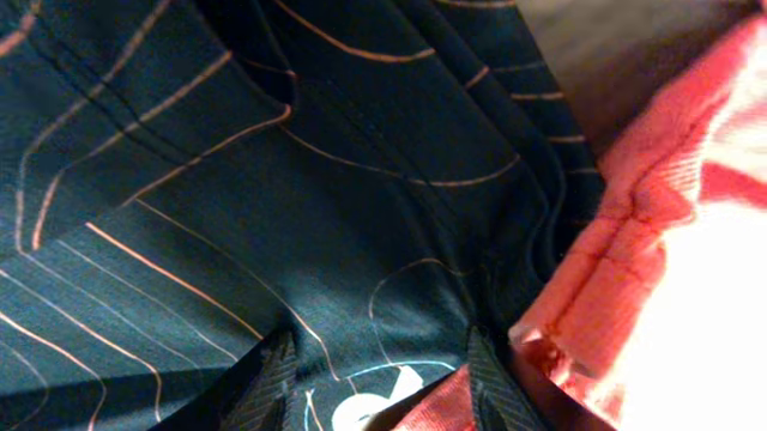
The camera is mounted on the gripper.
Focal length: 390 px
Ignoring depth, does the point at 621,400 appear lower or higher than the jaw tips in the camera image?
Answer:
In the camera image, the point at 621,400 appears lower than the jaw tips.
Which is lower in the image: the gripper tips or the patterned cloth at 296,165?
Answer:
The gripper tips are lower in the image.
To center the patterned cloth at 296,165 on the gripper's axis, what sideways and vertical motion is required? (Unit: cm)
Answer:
Move 1.7 centimetres to the left and 4.6 centimetres up.
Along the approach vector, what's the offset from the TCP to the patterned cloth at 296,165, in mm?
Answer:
Around 7 millimetres forward.
